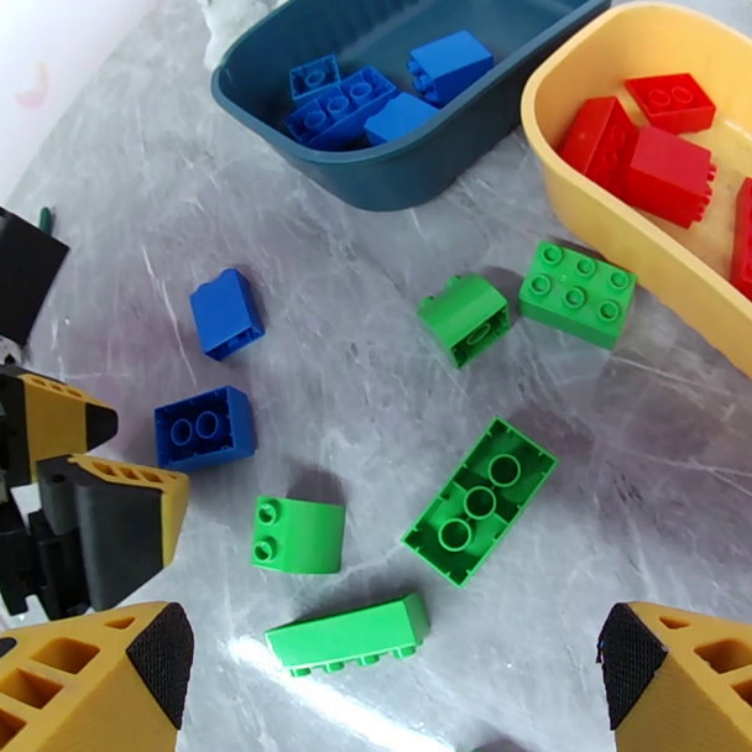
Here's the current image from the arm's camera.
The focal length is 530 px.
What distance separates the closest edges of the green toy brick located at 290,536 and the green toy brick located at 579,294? 12 cm
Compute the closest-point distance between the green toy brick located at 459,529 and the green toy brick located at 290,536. 3 cm
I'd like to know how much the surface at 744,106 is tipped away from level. 81 degrees
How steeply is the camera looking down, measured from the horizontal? 68 degrees
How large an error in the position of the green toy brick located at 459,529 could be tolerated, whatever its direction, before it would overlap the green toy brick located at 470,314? 3 cm
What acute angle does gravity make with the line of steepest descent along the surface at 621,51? 10 degrees
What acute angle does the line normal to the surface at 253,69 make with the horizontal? 7 degrees
